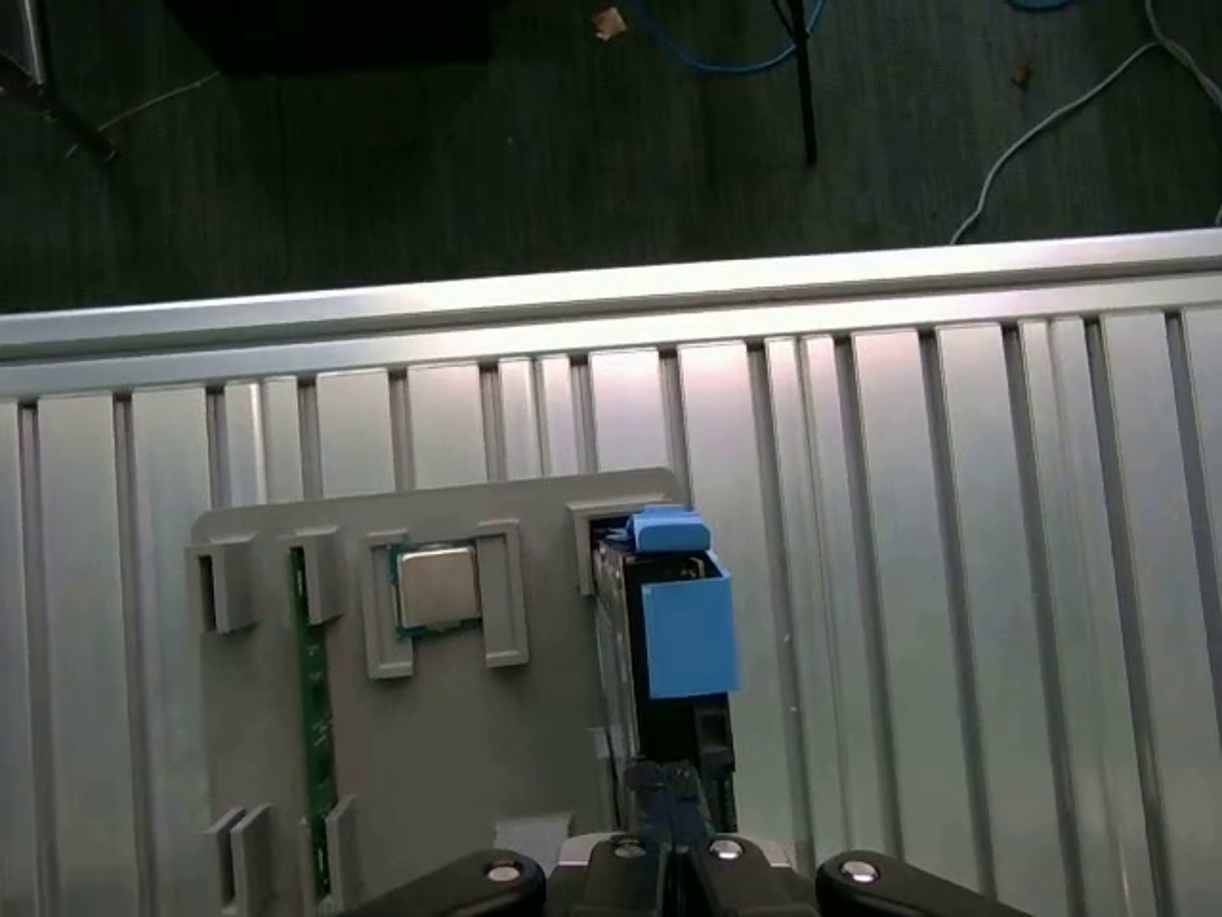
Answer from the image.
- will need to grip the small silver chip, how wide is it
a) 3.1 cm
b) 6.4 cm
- a) 3.1 cm
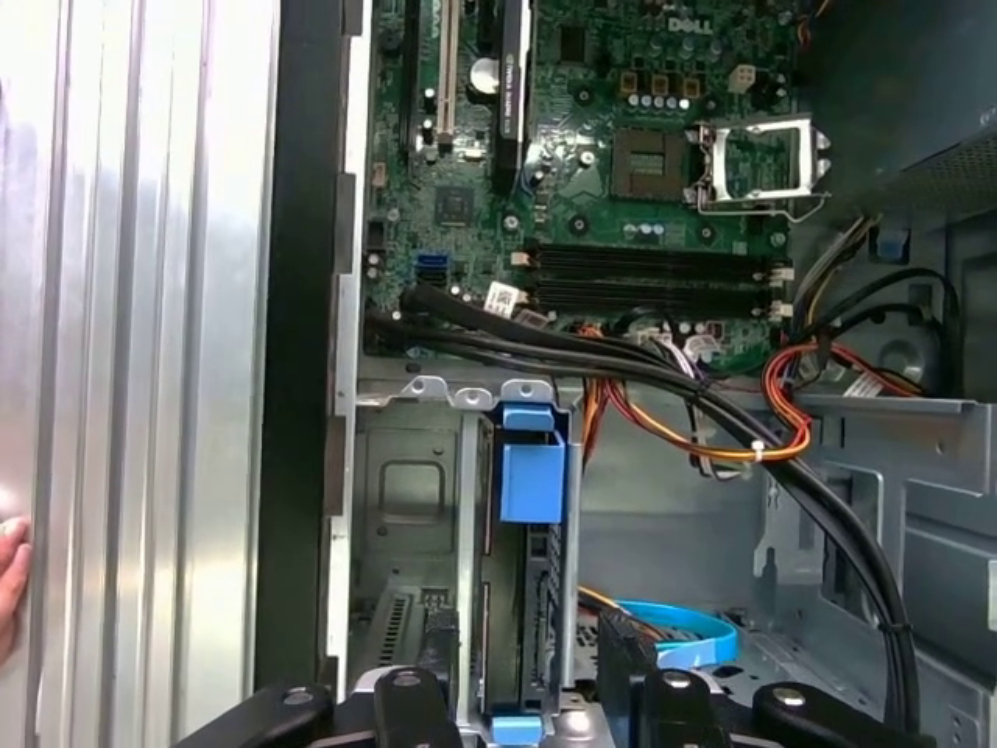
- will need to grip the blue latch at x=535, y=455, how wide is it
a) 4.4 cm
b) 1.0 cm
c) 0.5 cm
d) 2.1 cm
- d) 2.1 cm
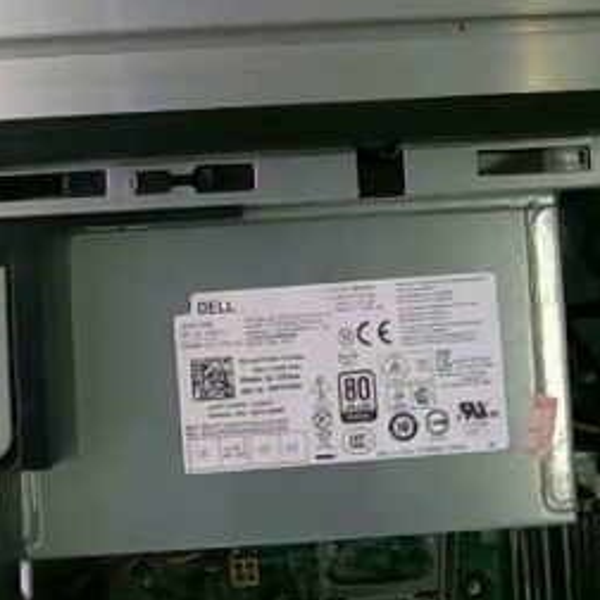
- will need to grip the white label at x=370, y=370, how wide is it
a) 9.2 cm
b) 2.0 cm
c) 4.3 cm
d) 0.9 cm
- c) 4.3 cm
